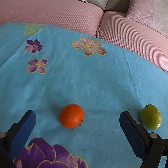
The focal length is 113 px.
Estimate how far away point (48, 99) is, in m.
0.17
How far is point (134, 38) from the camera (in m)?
0.39
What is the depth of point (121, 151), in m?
0.14
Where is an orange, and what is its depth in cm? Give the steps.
Position in the image: (71, 116)
Endpoints: (59, 122), (83, 110)
Size in pixels = √((83 − 59)² + (122 − 110)²) = 27 px
Real size ≈ 3.6 cm
Depth = focal length × real size / size in pixels = 113 × 3.6 / 27 = 15.1 cm
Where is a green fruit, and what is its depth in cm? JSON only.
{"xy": [150, 116], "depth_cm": 16.0}
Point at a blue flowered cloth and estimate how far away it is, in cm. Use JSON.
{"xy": [74, 75], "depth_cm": 21.4}
